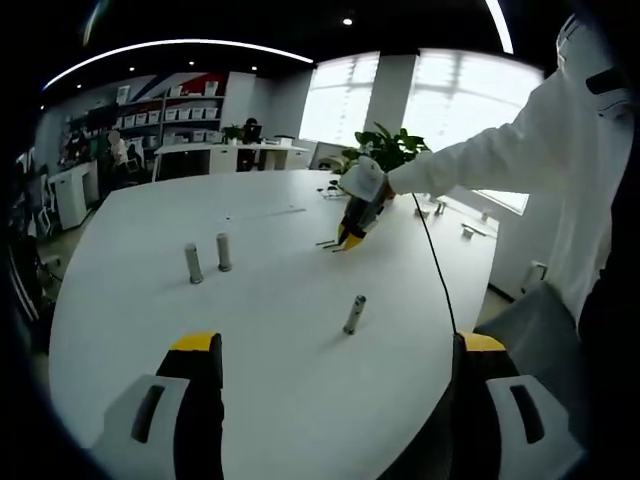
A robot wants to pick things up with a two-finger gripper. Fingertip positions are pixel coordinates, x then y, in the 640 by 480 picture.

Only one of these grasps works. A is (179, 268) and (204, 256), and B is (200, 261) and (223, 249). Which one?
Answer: A

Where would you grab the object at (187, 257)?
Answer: [[180, 260], [207, 266]]

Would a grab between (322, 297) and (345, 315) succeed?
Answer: No

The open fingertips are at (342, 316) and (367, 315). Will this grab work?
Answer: Yes

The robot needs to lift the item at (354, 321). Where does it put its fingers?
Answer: [[337, 310], [371, 320]]

